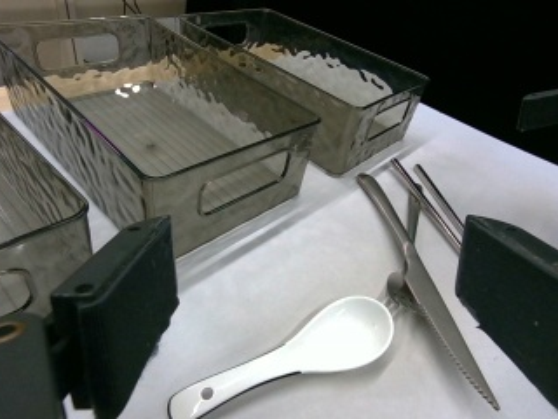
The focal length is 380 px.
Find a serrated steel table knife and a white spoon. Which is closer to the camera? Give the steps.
Serrated steel table knife: pixel (417, 278), depth ≈ 27.3 cm
White spoon: pixel (346, 336), depth ≈ 23.6 cm
Depths: 23.6 < 27.3
Closer to the camera: white spoon
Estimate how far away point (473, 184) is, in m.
0.417
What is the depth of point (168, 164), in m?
0.340
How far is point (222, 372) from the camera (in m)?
0.199
